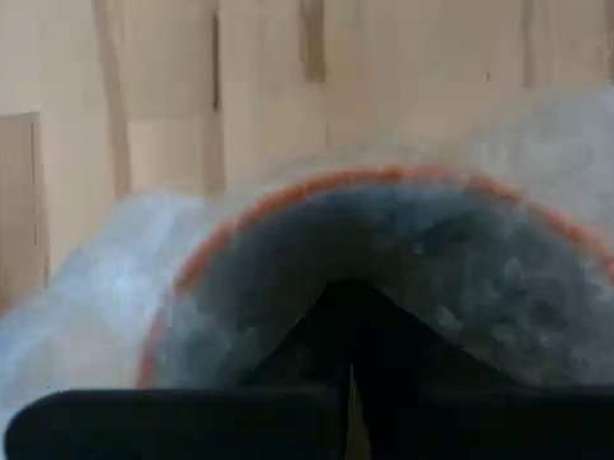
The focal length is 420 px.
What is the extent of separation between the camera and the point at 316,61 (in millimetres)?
160

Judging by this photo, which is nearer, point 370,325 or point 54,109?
point 370,325

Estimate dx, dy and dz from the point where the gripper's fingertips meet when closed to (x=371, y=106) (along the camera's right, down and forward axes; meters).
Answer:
(0.012, -0.066, 0.049)

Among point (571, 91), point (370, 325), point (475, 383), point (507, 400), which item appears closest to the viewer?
point (507, 400)

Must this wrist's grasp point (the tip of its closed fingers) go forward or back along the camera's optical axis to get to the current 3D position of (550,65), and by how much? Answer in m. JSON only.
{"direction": "forward", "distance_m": 0.038}

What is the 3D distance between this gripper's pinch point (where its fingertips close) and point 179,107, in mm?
112

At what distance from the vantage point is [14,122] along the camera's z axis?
0.182 meters

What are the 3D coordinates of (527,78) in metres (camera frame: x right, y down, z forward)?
(0.081, -0.055, 0.149)

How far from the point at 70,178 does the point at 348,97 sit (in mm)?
121

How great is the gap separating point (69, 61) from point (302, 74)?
10.1 centimetres

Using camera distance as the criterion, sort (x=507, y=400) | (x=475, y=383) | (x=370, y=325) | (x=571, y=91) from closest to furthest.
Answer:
(x=507, y=400), (x=475, y=383), (x=370, y=325), (x=571, y=91)

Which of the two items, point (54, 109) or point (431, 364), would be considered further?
point (54, 109)

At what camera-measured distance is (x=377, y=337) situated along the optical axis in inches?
3.05

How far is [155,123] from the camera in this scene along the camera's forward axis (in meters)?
0.172

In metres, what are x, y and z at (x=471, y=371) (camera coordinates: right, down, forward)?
(0.025, 0.021, 0.061)

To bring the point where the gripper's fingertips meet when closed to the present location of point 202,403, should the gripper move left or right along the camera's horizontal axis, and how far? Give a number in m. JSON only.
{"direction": "left", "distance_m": 0.021}

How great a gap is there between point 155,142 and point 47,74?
2.28 inches

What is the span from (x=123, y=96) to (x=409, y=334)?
157 mm

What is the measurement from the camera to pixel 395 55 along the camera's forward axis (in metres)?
0.155

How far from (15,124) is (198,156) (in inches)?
3.34

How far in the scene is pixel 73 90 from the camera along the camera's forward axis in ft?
0.581

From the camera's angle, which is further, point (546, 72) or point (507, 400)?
point (546, 72)

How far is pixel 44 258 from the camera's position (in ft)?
0.595

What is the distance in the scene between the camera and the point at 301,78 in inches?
6.35

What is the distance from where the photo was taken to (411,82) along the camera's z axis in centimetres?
15.5

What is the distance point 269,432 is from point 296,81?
14.8 centimetres

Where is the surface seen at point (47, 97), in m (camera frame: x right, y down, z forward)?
(-0.111, -0.057, 0.179)
